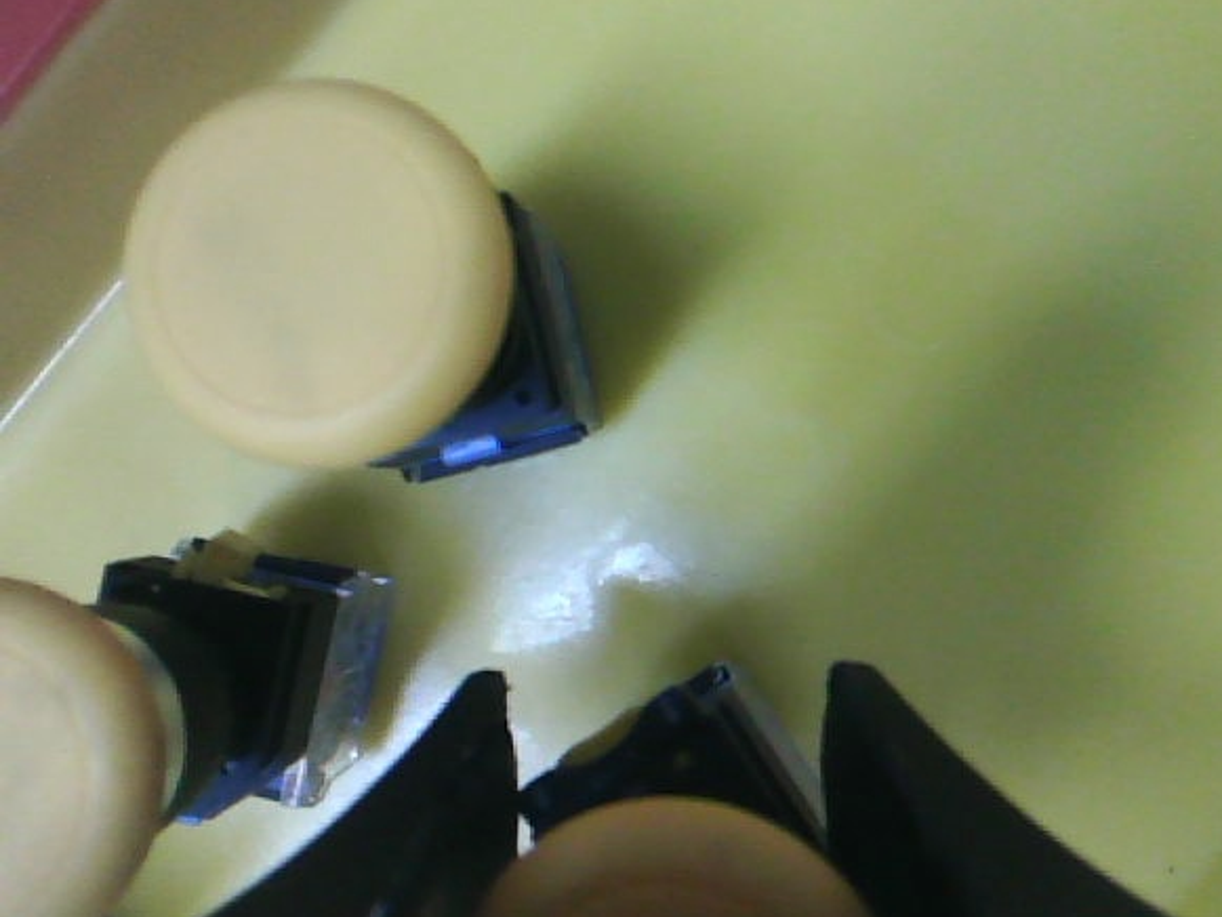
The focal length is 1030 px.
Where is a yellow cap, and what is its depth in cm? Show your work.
Position in the image: (320, 251)
Edge pixels: (183, 136), (455, 408)
Span in pixels = sqrt((455 - 183)^2 + (408 - 136)^2) = 385 px
Actual span ≈ 3.8 cm
Distance from the camera = focal length * actual span / span in pixels = 1030 * 3.8 / 385 = 10.2 cm
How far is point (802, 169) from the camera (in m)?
0.173
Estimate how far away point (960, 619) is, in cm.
16.9
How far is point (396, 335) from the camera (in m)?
0.100
